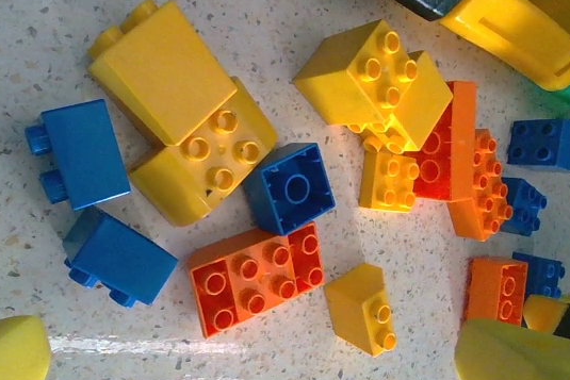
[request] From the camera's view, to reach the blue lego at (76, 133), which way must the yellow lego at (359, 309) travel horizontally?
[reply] left
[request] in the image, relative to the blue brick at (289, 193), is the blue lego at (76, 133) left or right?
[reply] left
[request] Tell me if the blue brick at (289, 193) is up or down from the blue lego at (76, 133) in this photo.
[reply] down
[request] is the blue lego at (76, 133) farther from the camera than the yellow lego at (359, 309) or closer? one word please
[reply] closer
